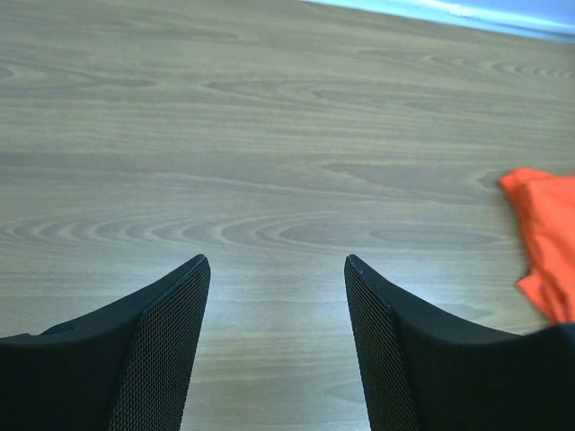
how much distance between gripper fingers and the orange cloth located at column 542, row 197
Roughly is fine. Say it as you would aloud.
thirty-seven centimetres
